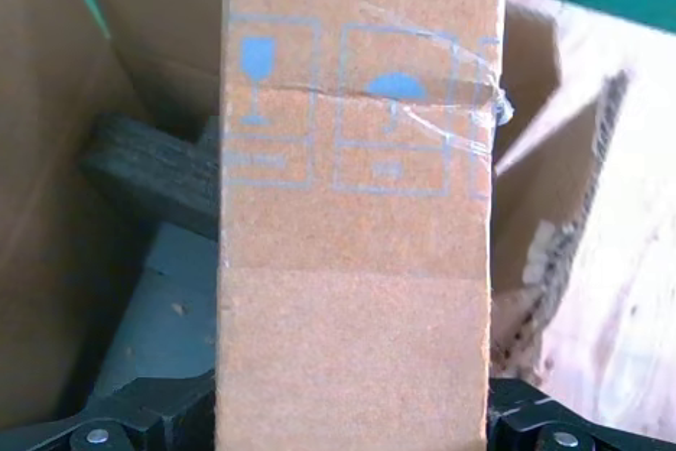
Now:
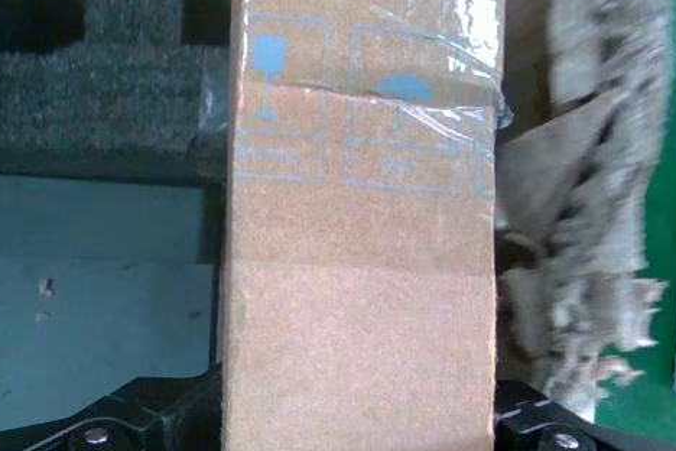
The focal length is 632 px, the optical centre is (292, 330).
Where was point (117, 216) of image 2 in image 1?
hidden
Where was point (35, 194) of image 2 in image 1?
hidden
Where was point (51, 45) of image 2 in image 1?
hidden
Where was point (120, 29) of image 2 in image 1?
hidden
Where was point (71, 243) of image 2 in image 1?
hidden
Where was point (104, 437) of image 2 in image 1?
on the gripper
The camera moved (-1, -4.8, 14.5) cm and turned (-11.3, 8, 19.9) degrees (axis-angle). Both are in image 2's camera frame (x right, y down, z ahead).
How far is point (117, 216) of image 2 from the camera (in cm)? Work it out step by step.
Match in image 1: hidden, so can't triangulate
Estimated depth ~ 32.0 cm
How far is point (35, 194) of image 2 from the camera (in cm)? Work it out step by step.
Match in image 1: hidden, so can't triangulate
Estimated depth ~ 31.3 cm
